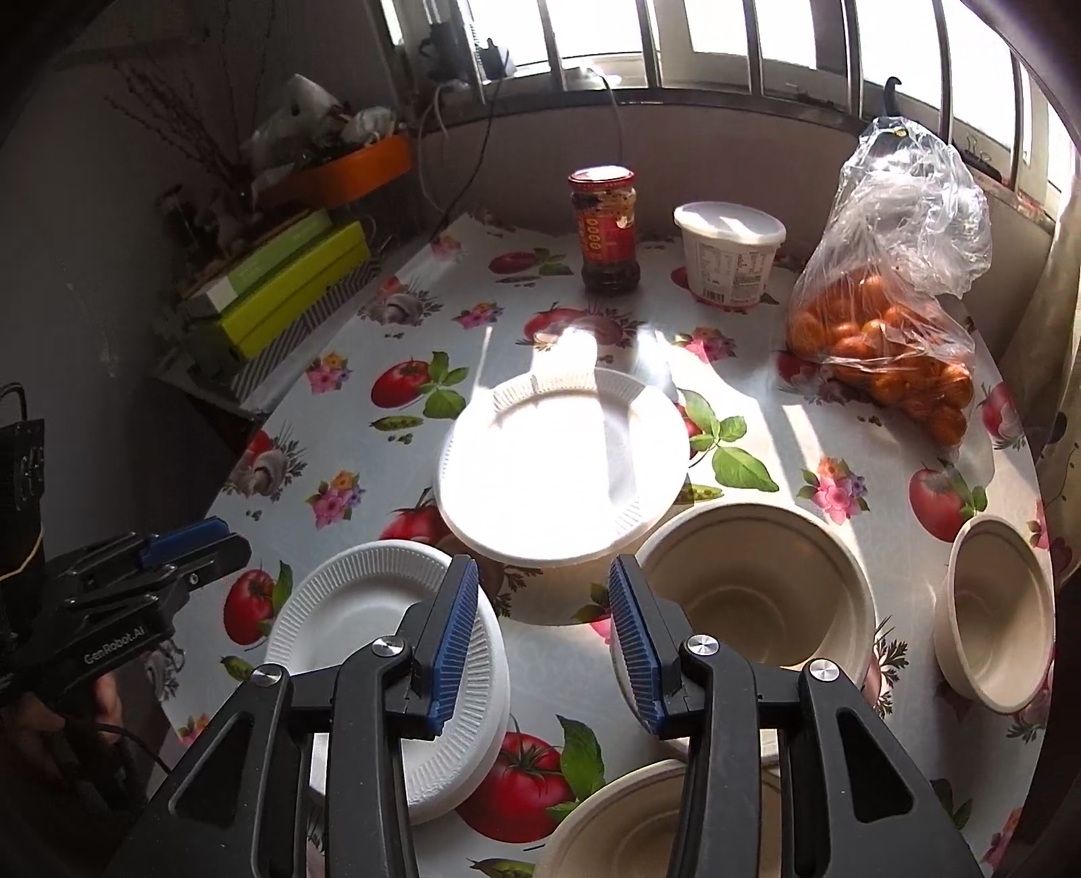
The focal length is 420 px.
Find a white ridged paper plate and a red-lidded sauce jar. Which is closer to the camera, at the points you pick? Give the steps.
White ridged paper plate: pixel (557, 467), depth ≈ 29.2 cm
Red-lidded sauce jar: pixel (602, 193), depth ≈ 33.4 cm
Comparison: 29.2 < 33.4
Closer: white ridged paper plate
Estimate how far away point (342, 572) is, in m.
0.256
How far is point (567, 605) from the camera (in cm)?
23.1
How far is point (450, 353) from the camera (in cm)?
40.3
